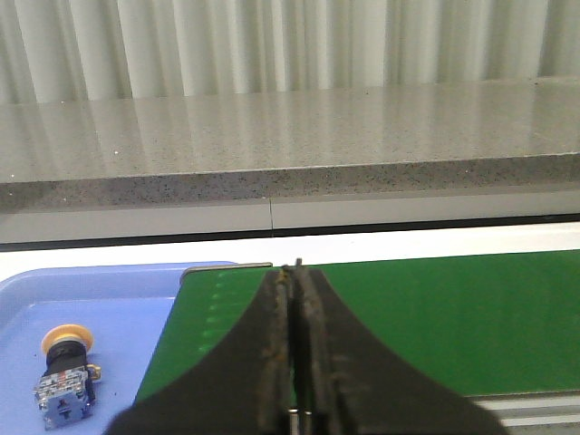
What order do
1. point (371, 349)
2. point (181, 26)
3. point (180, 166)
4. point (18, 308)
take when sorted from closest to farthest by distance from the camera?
point (371, 349) < point (18, 308) < point (180, 166) < point (181, 26)

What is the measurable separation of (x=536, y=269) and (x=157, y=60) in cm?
92.8

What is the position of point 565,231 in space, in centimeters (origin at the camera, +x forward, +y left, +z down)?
(54.9, -33.6, 4.2)

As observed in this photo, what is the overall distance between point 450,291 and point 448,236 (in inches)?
8.76

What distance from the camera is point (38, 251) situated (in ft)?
1.915

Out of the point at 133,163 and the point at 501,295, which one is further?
the point at 133,163

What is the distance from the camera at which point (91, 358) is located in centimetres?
39.0

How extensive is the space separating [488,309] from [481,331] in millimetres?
26

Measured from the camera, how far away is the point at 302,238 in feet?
1.878

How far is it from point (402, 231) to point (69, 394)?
1.322 feet

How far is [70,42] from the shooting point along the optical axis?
1.031m

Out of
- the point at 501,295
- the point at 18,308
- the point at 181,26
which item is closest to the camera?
the point at 501,295

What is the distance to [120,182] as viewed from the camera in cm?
55.3

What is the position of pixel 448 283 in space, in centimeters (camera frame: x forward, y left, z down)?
(34.6, -12.2, 6.7)

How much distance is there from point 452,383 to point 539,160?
0.384 meters

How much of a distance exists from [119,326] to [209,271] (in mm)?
120

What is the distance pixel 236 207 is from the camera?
57.7 centimetres

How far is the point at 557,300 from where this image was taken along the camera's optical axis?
0.319 m

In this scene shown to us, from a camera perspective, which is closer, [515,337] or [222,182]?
[515,337]

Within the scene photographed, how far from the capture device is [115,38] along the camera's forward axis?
1.029 meters

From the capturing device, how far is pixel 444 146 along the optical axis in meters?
0.585

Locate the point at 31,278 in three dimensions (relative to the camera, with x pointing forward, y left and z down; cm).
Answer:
(46.5, 26.9, 8.4)

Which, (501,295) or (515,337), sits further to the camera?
(501,295)
